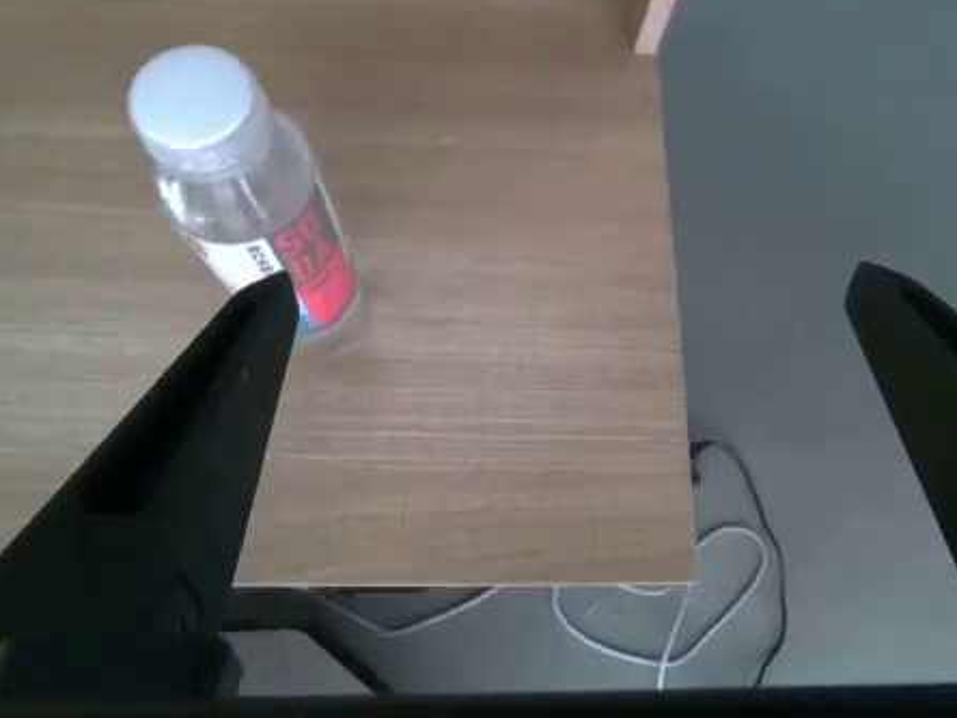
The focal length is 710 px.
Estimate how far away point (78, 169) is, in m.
0.417
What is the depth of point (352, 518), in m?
0.362
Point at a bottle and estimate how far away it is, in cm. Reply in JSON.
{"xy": [242, 197], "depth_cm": 23.7}
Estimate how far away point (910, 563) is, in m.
1.107
